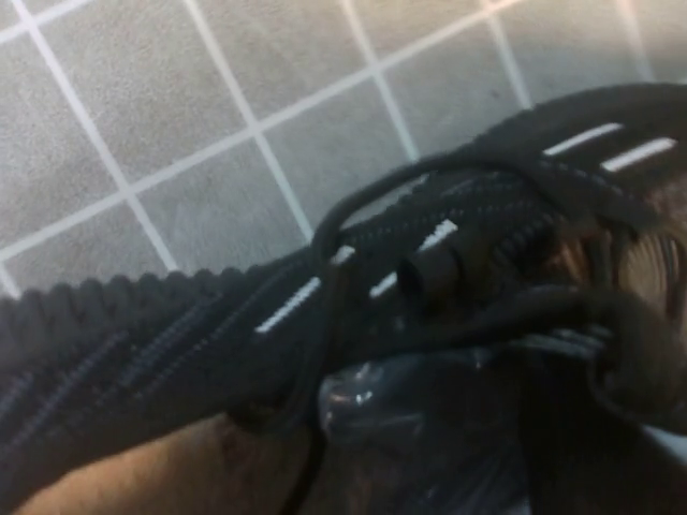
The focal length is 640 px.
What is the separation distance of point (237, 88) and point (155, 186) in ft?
0.11

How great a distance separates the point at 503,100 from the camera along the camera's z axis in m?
0.19

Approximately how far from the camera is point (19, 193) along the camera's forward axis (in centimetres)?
16.5

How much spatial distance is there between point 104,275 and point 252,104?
0.06 metres

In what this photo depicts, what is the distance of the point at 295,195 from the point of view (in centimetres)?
18.1

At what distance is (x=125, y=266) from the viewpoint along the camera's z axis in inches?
6.83

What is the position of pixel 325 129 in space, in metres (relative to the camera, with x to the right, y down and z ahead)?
(-0.002, -0.038, 0.181)

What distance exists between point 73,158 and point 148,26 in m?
0.04

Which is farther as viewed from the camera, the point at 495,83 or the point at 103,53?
the point at 495,83

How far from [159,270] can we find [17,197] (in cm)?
3.9

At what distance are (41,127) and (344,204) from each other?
0.08 meters

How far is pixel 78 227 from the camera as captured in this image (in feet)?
0.56

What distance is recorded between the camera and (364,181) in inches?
7.30

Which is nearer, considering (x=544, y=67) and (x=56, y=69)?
(x=56, y=69)

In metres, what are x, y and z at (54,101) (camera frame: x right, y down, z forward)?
(-0.070, -0.041, 0.164)

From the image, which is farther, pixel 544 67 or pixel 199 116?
pixel 544 67

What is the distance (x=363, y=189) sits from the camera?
185 mm

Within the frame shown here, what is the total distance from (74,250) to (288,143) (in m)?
0.06

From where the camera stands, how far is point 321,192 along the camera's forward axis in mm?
183

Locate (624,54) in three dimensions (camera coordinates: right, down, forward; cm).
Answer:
(8.8, -6.4, 19.8)

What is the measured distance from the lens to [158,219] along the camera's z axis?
0.17m
